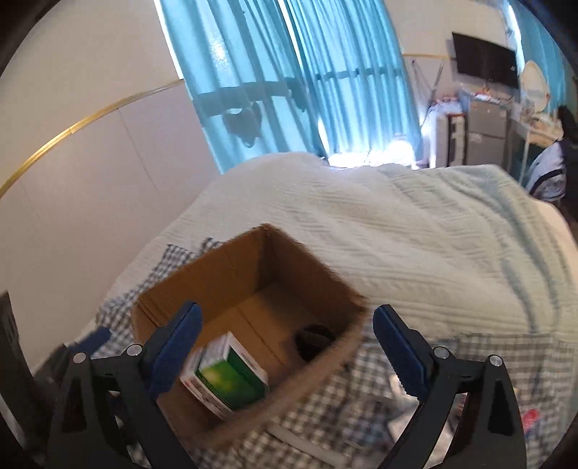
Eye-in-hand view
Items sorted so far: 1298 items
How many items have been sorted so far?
So far, 1298 items have been sorted.
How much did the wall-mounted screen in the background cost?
The photo can't show what the screen cost, so I can't tell.
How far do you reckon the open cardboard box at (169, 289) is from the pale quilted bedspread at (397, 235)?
~45.2 cm.
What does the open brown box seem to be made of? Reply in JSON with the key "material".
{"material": "cardboard"}
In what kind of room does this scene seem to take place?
It seems to be a bedroom.
